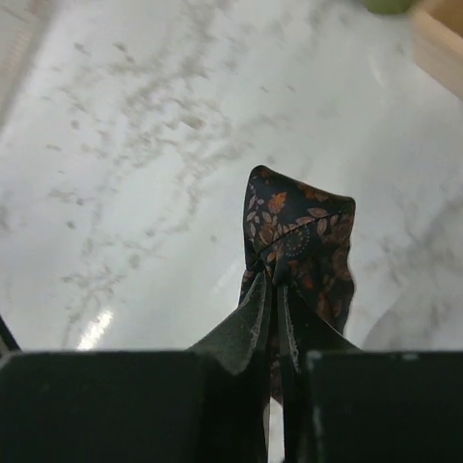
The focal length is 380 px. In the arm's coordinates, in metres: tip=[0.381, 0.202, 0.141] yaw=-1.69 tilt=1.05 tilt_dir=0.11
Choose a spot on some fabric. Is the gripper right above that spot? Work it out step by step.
Fabric: pixel (298, 226)
Where the gripper would land: (344, 285)
Error right in the image ≈ 0.016 m (as if seen from straight overhead; perspective puts the point's pixel left of the landing spot)
Error up in the image ≈ 0.020 m
Image right, in the arm's axes = (cos(yaw), sin(yaw)) = (cos(-1.69), sin(-1.69)) = (-0.119, -0.993)
Image up, in the arm's axes = (-sin(yaw), cos(yaw)) = (0.993, -0.119)
Move = error right × image right + error up × image up = 0.016 × (-0.119, -0.993) + 0.020 × (0.993, -0.119) = (0.018, -0.018) m
Goal = tip + move = (0.381, 0.202) + (0.018, -0.018) = (0.399, 0.184) m
Length of the move = √(0.018² + (-0.018)²) = 0.025 m
Lined up (within 0.02 m)? 0.025 ≥ 0.02, so no
